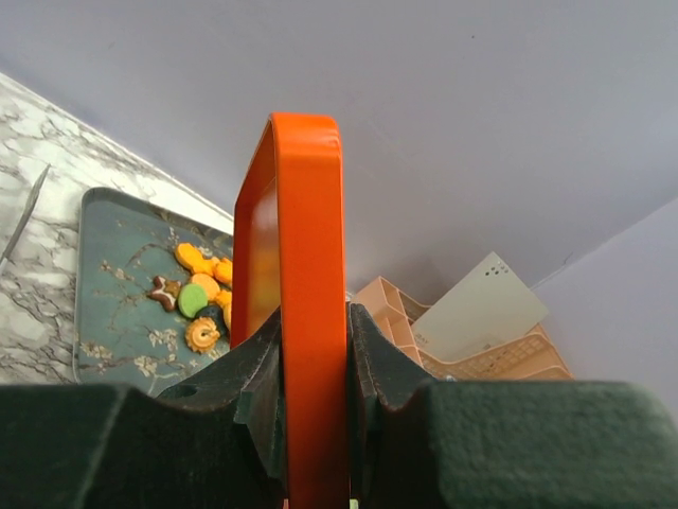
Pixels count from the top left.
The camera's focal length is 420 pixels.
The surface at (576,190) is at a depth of 837 millimeters.
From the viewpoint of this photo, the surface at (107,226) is 528 millimeters away.
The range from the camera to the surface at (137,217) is 575 millimeters.
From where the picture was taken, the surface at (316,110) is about 663 millimeters away.
